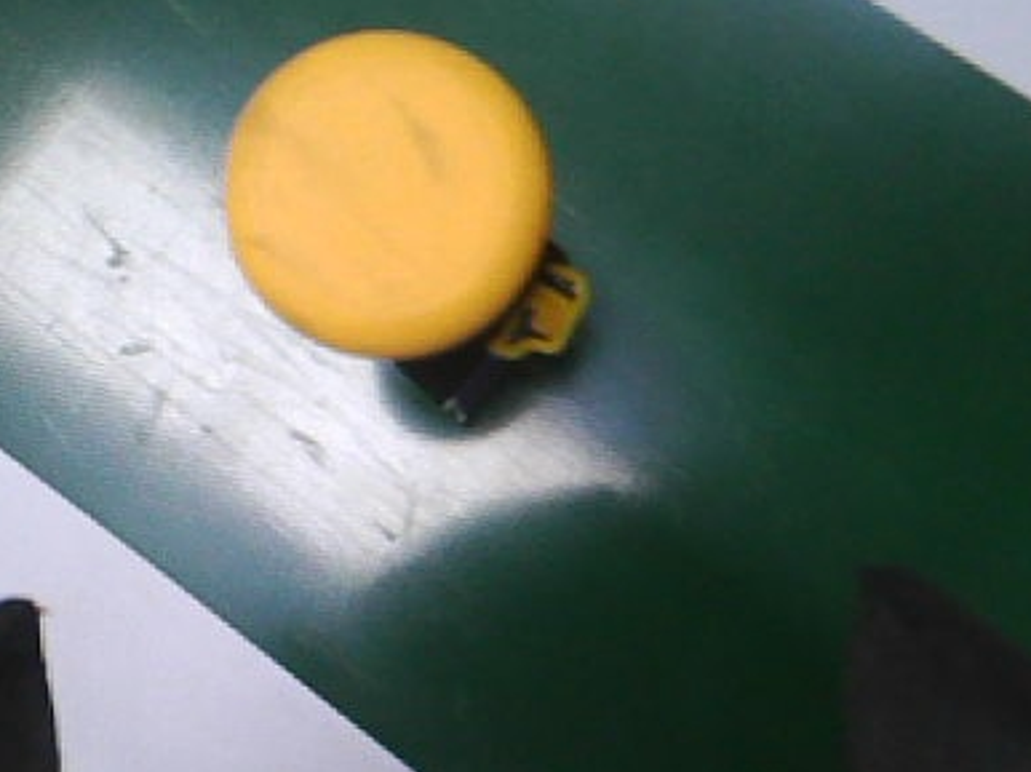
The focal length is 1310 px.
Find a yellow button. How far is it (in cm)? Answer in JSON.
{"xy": [388, 182], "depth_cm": 9.8}
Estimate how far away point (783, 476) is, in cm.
21.0
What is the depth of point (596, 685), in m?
0.208
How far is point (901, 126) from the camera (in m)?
0.215
